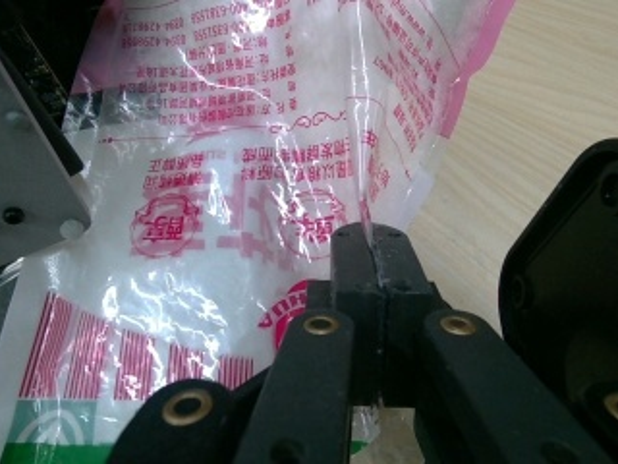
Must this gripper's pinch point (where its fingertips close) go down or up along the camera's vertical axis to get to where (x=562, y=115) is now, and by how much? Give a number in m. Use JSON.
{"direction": "up", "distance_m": 0.088}

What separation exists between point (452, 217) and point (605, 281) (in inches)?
7.07

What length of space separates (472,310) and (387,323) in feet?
0.55

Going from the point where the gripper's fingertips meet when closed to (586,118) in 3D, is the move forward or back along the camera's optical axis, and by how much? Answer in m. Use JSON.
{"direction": "forward", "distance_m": 0.163}

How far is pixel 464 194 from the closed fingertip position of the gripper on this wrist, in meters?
0.18

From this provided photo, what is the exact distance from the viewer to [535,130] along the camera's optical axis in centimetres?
28.1

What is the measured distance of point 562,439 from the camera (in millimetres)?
46

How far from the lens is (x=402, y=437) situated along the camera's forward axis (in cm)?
20.2

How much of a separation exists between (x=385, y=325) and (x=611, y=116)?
11.06 inches

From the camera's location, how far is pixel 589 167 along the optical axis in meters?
0.09

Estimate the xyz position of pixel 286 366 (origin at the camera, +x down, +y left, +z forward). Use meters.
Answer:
(0.020, 0.003, 0.063)

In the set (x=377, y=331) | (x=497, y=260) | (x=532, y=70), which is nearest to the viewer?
(x=377, y=331)

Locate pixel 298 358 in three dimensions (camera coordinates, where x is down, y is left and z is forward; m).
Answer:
(0.019, 0.002, 0.065)

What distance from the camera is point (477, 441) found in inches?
1.99

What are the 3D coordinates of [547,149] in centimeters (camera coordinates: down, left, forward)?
(-5.4, -15.8, 26.9)

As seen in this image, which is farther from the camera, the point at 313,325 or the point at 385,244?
the point at 385,244

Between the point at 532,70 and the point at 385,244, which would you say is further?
the point at 532,70

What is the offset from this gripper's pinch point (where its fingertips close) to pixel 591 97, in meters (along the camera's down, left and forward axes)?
(-0.100, -0.184, 0.170)

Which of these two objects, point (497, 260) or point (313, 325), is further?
point (497, 260)

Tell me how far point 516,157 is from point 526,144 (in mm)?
13

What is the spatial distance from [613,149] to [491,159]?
0.719ft

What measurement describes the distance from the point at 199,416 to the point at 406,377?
0.139ft

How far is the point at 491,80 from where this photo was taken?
31.7 centimetres

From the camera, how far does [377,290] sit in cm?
8.3

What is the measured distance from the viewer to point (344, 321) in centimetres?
7.4

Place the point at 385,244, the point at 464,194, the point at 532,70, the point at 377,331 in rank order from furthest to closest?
the point at 532,70 > the point at 464,194 > the point at 385,244 > the point at 377,331

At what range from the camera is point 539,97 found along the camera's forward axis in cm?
29.5
